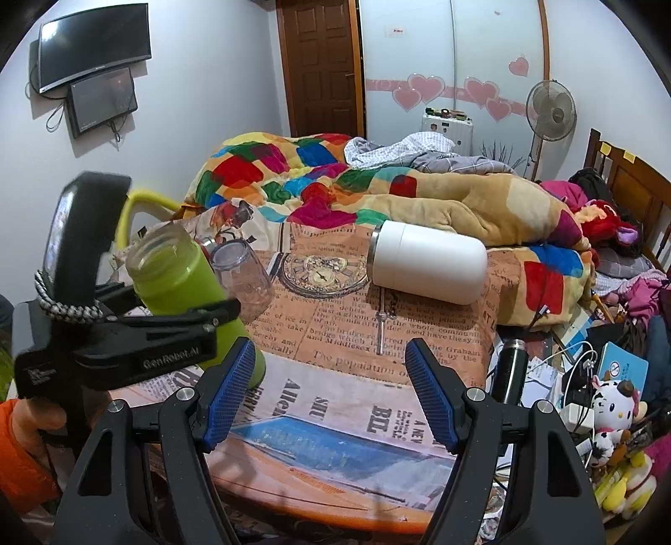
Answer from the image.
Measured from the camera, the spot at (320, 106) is 234.2 cm away.
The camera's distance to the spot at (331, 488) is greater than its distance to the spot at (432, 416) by 9.5 cm.
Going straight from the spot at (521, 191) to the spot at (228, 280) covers 64.7 cm.
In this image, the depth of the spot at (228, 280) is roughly 28.8 cm.
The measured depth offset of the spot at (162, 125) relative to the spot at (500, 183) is 65.5 cm.
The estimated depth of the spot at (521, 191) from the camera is 47.2 cm.
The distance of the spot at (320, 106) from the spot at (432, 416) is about 294.0 cm.
